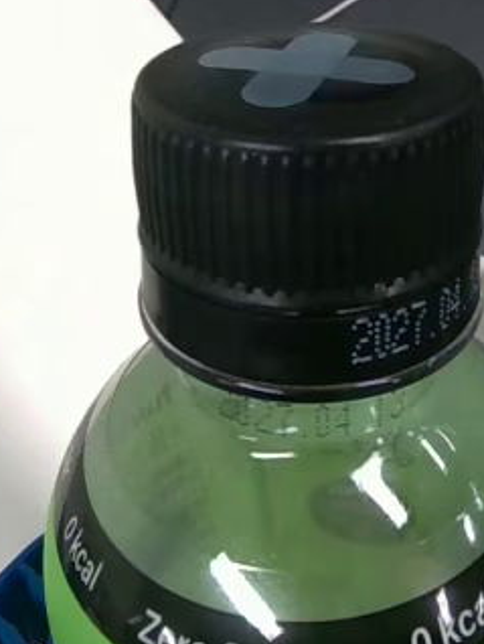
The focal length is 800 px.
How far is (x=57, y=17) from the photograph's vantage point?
60.8 cm

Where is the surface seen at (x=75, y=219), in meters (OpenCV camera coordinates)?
(-0.115, -0.072, 0.565)

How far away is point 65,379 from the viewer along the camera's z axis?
1.770 feet

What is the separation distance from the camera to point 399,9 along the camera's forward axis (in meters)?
1.361

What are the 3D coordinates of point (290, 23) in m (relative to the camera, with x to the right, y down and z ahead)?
(0.087, -0.541, 1.401)

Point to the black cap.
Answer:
(312, 175)

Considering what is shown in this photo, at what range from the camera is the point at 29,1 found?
2.022 ft

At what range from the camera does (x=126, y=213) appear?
0.558m

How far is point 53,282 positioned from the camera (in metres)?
0.557

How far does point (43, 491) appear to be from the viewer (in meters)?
0.526

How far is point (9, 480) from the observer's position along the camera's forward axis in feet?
1.743
